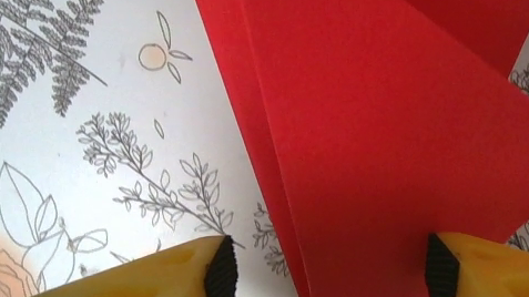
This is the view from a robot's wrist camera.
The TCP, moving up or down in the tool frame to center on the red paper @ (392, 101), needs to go 0.027 metres up.
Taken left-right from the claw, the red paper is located 0.014 metres to the right.
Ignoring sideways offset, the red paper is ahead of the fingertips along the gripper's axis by 0.020 metres.
